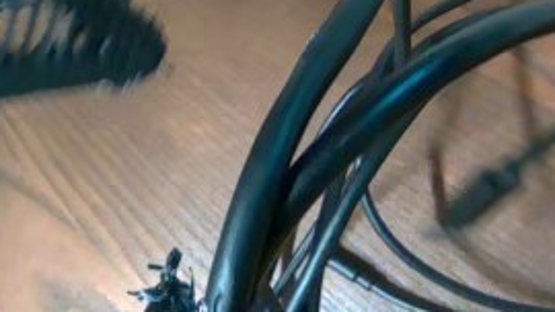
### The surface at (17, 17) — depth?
Roughly 6.1 in.

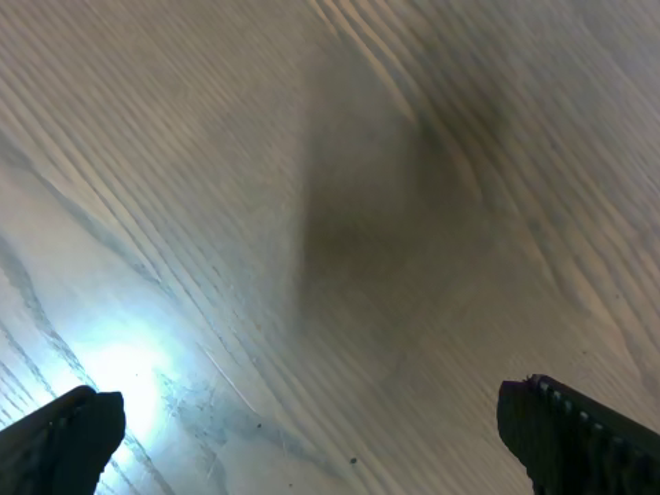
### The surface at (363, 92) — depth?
Roughly 11.0 in.

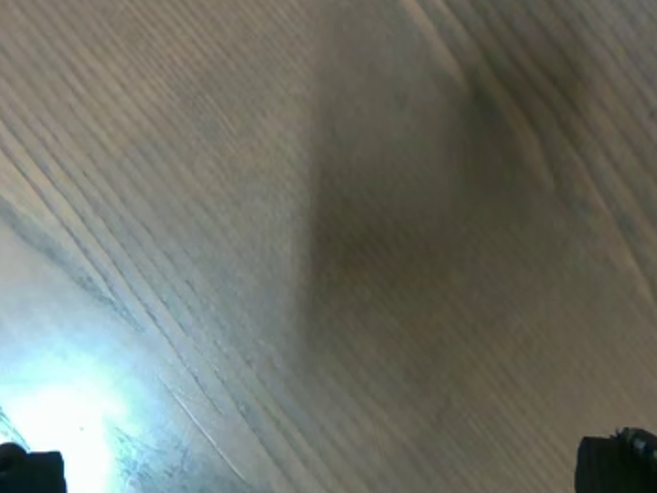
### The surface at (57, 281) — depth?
Roughly 10.0 in.

